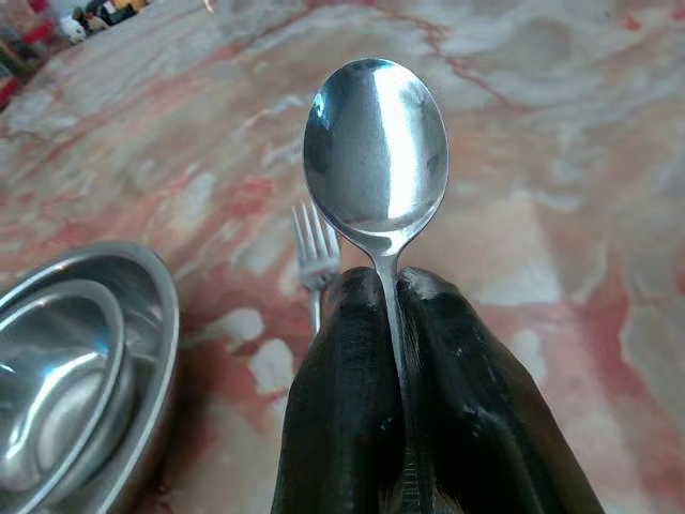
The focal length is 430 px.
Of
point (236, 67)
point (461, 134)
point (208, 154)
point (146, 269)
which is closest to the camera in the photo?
point (146, 269)

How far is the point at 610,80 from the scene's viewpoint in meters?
0.244

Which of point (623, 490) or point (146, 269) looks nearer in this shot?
point (623, 490)

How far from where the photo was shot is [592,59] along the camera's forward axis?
10.25 inches

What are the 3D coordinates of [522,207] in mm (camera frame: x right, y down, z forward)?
(87, -23, 208)

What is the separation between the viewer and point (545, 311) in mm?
172

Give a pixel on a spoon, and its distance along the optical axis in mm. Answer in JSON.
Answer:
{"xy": [376, 150], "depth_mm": 121}

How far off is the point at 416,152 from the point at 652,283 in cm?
11.4

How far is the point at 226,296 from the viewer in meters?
0.242

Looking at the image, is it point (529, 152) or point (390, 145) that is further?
point (529, 152)

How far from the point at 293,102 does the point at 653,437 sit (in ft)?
1.054

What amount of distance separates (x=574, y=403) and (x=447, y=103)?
202 mm

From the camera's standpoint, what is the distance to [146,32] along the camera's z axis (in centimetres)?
70.1

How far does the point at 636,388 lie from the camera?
0.144m

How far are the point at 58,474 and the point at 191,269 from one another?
132 millimetres

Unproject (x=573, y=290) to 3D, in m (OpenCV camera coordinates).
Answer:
(0.093, 0.014, 0.173)

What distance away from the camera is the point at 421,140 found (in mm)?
121

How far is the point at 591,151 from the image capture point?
21.6 centimetres
